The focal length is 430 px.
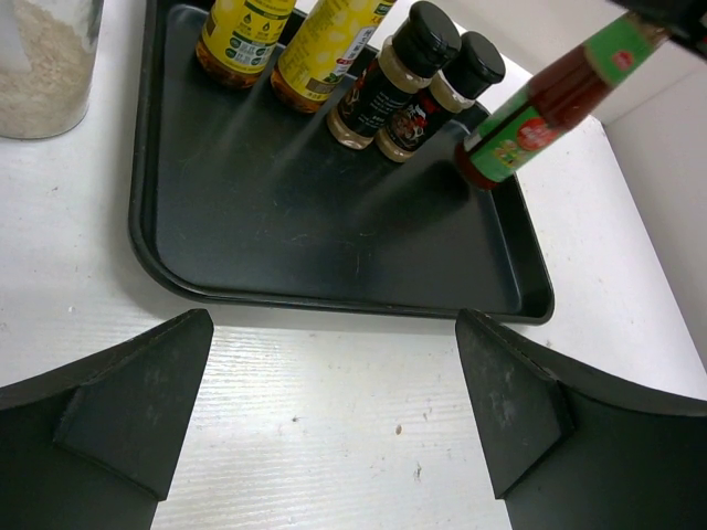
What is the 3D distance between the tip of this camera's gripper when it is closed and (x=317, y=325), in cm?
10.9

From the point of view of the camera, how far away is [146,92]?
8.77 inches

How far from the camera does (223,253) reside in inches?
9.41

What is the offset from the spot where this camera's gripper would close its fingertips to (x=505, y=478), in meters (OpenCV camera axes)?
(0.044, 0.034, -0.045)

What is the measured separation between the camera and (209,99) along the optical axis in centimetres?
27.6

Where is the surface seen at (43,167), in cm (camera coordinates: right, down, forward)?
(-14.4, -5.0, 20.3)

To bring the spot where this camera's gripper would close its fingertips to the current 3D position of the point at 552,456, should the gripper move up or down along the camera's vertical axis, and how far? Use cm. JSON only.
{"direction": "down", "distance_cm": 1.8}

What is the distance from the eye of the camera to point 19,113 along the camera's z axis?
188mm

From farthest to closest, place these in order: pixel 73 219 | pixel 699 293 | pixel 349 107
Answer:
pixel 699 293 > pixel 349 107 > pixel 73 219

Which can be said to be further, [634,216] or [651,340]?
[634,216]

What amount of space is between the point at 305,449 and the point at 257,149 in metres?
0.19

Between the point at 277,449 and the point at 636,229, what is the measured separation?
663 mm

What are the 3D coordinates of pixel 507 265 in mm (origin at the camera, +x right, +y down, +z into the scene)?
(150, -5, 399)

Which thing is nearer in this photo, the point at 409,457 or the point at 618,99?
the point at 409,457

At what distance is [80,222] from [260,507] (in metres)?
0.16

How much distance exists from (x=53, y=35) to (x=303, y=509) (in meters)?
0.23

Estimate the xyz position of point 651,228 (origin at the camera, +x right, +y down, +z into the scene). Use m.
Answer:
(0.517, -0.073, 0.721)

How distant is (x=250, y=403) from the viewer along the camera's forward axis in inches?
8.53

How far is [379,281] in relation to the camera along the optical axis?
0.30 m

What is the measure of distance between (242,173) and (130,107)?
7.1 cm

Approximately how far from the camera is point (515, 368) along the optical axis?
97mm

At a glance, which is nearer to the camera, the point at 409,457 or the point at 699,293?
the point at 409,457

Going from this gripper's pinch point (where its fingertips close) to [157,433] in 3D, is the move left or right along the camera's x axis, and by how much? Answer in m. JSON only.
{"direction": "left", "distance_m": 0.043}

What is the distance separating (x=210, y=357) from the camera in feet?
0.70

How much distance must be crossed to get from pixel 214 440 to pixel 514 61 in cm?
69.7

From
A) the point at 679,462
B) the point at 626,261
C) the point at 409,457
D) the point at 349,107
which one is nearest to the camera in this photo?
the point at 679,462

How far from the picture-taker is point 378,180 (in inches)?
13.39
